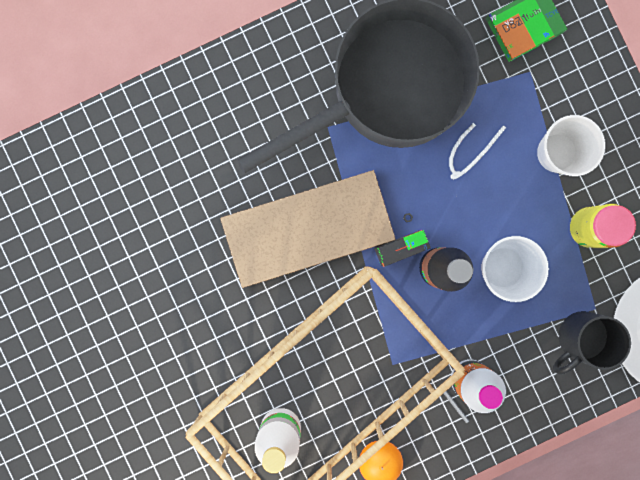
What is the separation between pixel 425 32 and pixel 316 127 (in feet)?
0.83

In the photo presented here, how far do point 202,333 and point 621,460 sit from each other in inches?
35.76

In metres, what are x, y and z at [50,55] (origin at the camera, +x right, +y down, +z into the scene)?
(-0.587, -0.402, 2.204)

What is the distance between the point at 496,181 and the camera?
1510 millimetres

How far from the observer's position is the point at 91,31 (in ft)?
7.23

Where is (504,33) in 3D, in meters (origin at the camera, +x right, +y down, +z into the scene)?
(0.270, -0.303, 1.484)

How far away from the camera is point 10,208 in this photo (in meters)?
1.51

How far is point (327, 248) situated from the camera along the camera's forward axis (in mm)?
1475

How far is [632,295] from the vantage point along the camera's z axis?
1492 millimetres

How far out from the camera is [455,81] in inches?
59.34

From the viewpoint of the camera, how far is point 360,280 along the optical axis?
4.443 feet

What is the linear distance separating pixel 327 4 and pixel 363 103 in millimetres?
158

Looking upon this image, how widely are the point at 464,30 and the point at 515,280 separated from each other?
377 mm

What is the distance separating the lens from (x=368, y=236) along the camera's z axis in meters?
1.48
